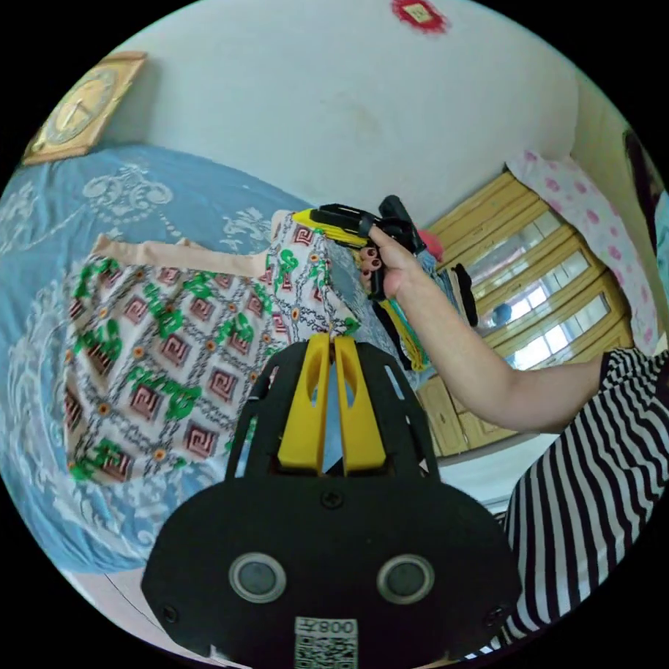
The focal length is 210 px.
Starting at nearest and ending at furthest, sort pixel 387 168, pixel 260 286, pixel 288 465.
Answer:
1. pixel 288 465
2. pixel 260 286
3. pixel 387 168

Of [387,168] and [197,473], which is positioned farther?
[387,168]

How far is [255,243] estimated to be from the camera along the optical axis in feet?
1.693

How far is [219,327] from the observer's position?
0.326m

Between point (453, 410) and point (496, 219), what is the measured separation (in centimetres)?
169.6

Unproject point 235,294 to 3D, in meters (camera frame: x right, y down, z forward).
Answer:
(-0.201, -0.082, 0.385)

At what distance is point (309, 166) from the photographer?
2.662 feet

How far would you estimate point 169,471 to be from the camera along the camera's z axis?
0.565 feet

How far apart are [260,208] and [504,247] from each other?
5.910 feet

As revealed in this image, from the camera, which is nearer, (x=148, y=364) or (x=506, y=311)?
(x=148, y=364)

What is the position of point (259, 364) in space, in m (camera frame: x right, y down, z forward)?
(-0.134, 0.052, 0.349)

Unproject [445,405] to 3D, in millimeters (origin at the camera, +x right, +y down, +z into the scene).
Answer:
(998, 631, 1623)

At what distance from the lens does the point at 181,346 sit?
26.0 cm

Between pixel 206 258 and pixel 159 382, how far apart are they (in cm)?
27.3

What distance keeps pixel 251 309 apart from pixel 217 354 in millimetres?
128

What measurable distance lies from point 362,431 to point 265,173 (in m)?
1.088

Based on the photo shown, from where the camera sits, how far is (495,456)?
124.0 cm

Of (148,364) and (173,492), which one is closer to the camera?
(173,492)

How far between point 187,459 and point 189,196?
24.10 inches

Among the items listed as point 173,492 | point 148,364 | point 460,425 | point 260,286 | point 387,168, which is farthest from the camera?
point 460,425

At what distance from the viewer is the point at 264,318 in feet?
1.343

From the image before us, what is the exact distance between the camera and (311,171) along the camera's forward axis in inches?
33.26

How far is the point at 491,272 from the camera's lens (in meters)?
1.370
